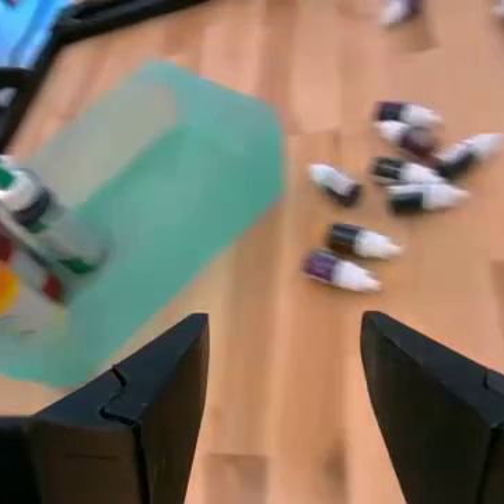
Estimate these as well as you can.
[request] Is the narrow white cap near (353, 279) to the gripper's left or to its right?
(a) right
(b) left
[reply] a
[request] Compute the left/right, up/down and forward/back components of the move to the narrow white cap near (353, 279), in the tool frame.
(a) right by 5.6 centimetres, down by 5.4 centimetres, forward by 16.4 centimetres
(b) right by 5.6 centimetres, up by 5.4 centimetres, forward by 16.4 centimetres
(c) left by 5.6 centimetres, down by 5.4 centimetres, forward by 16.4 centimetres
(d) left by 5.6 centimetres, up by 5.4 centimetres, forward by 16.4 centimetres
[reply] a
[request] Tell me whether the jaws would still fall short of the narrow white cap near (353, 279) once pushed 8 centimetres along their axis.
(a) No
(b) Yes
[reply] b
